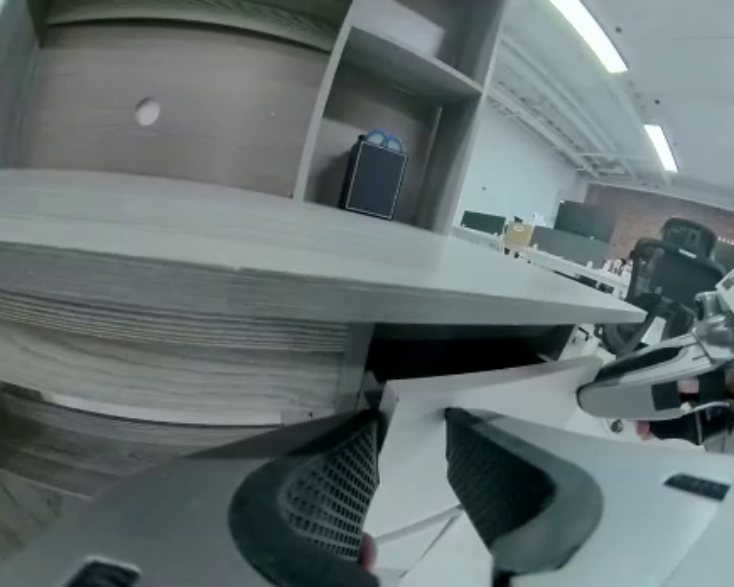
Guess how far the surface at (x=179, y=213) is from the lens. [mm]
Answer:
About 95 mm.
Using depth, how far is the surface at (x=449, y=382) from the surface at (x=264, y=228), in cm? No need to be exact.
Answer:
Approximately 10 cm.
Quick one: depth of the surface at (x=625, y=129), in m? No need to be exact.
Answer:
I'd estimate 1.95 m.
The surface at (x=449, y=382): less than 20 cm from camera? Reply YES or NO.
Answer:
YES.
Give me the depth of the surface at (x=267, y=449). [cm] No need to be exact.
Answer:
It's 7 cm away.
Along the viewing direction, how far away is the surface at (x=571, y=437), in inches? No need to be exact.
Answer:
I'd estimate 2 in.
